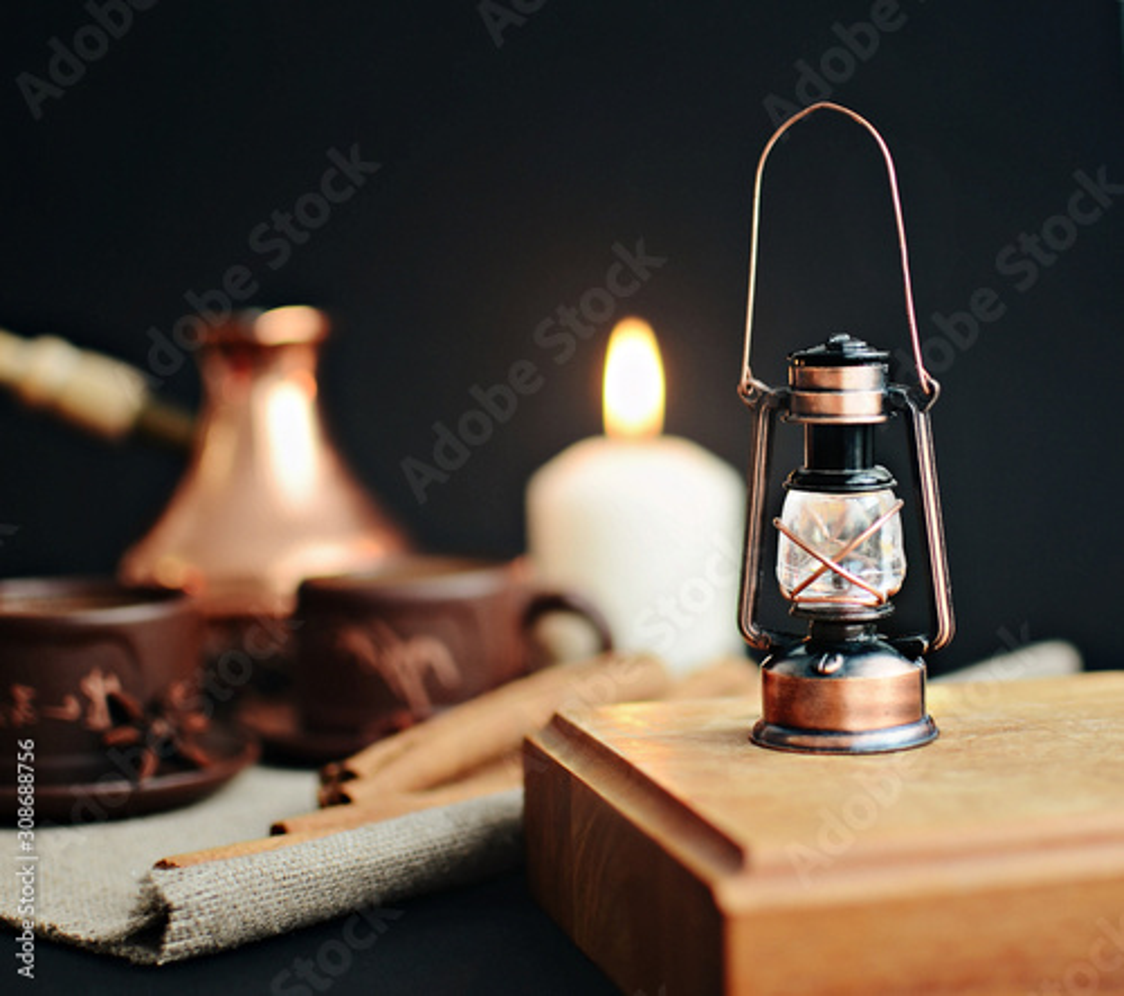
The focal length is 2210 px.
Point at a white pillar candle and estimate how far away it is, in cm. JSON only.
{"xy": [644, 518], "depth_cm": 62.4}
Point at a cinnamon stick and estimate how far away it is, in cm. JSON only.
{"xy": [497, 722], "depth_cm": 52.9}
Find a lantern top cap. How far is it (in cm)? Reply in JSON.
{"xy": [839, 354], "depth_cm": 43.7}
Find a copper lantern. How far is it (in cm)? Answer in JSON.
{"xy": [839, 536], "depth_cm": 44.0}
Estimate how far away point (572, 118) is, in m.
0.72
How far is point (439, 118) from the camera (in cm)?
72.2
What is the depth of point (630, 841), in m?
0.41
